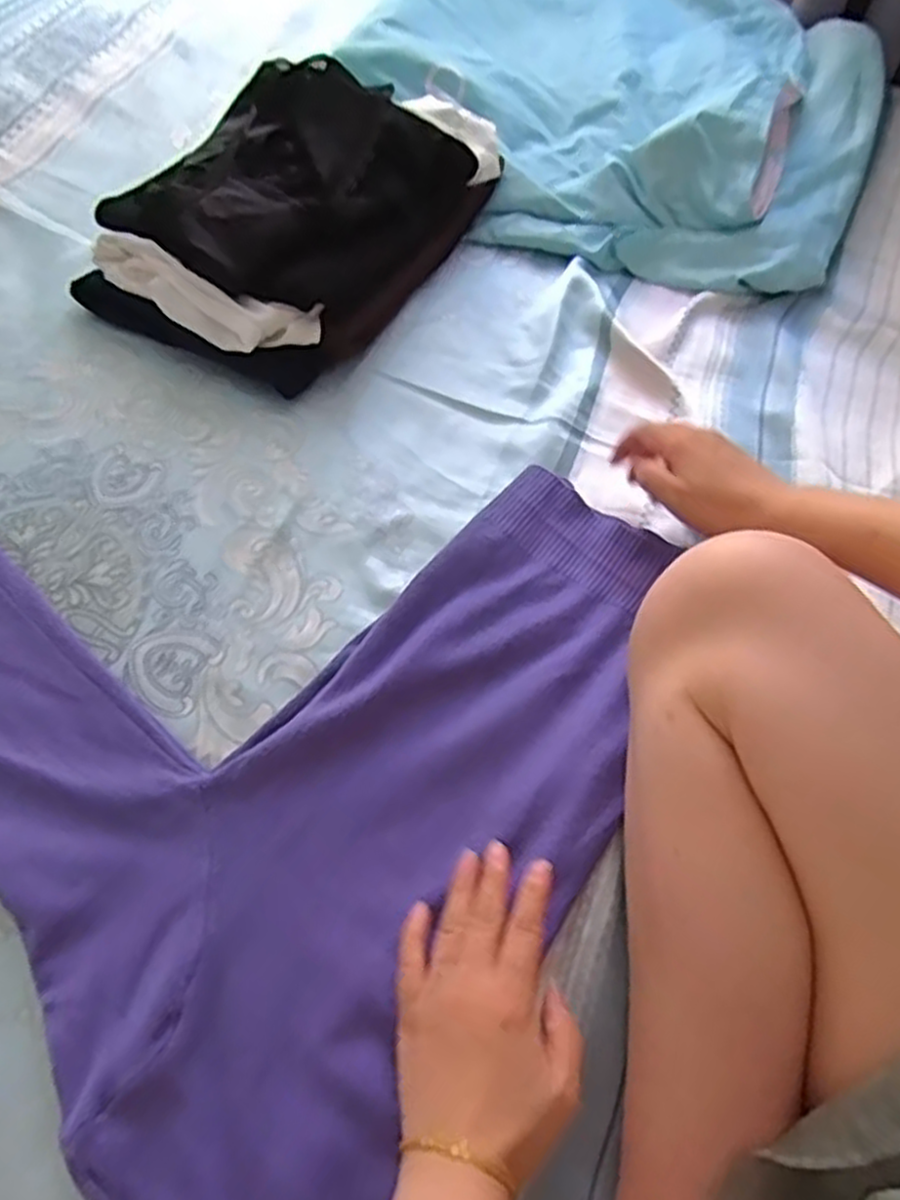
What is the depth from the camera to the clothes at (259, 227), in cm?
70.3
